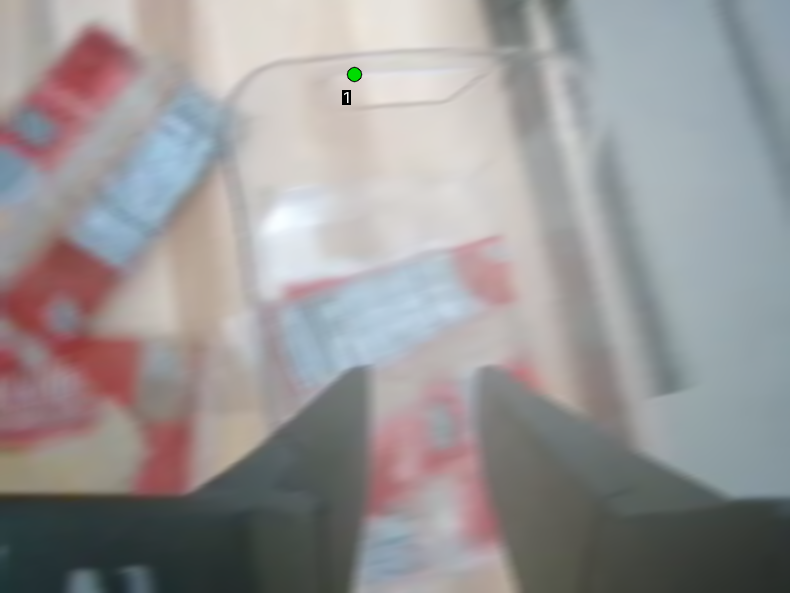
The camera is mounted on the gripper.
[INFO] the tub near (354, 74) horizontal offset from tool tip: 0.8 inches to the left
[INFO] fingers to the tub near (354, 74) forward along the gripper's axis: 10.5 inches
